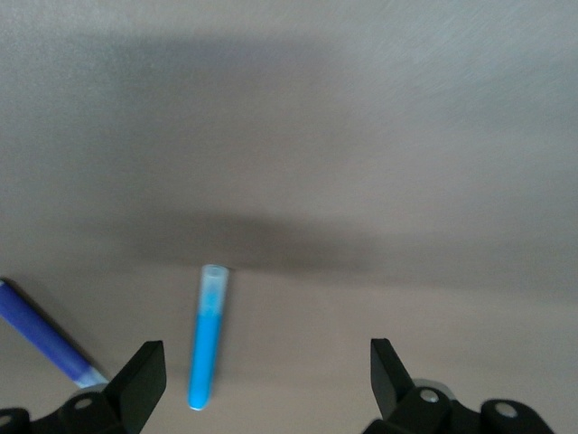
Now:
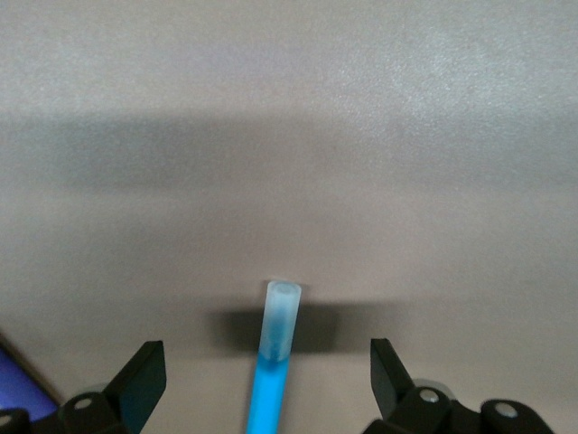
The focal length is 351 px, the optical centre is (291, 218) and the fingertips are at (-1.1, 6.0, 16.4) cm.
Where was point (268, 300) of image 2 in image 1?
[202, 278]
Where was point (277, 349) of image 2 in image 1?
[211, 310]
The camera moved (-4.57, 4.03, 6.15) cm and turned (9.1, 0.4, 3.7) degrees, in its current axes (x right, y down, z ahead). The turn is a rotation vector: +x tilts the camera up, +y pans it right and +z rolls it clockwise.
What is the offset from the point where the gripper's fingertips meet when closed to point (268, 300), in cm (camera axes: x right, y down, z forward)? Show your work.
Match in image 1: (202, 278)
Lens distortion: small
Without the rotation = (202, 278) rotated by (-9.1, -0.4, -3.7) degrees = (202, 344)
Parallax in x = 202 - 268 = -66 px
Pixels from centre = 202 - 291 = -89 px
Depth = (focal length × move right - pixels from centre × move ahead) / parallax = (351 × (-4.57) - (-89) × 6.15) / (-66) = (-1604.07 - (-547.35)) / (-66) = -1056.72 / (-66) = 16.0 cm
Right of the camera = (x - centre x) × depth / focal length = (268 - 291) × 16.0 / 351 = -1.0 cm
Down from the camera = (y - centre y) × depth / focal length = (300 - 218) × 16.0 / 351 = 3.7 cm
From the fingertips = (right, down, depth) - fingertips = (-1.0, 3.7, 16.0) - (-1.1, 6.0, 16.4) = (0.1, -2.3, -0.4) cm
If I closed now, would that point be between the fingertips? no
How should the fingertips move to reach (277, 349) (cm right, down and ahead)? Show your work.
Match in image 1: (211, 310)
Lens distortion: small
Without the rotation = (211, 310) rotated by (-9.1, -0.4, -3.7) degrees = (212, 378)
Parallax in x = 212 - 277 = -65 px
Pixels from centre = 212 - 291 = -79 px
Depth = (focal length × move right - pixels from centre × move ahead) / parallax = (351 × (-4.57) - (-79) × 6.15) / (-65) = (-1604.07 - (-485.85)) / (-65) = -1118.22 / (-65) = 17.2 cm
Right of the camera = (x - centre x) × depth / focal length = (277 - 291) × 17.2 / 351 = -0.7 cm
Down from the camera = (y - centre y) × depth / focal length = (349 - 218) × 17.2 / 351 = 6.4 cm
From the fingertips = (right, down, depth) - fingertips = (-0.7, 6.4, 17.2) - (-1.1, 6.0, 16.4) = (0.4, 0.4, 0.8) cm
If I closed now, would that point be between the fingertips? maybe
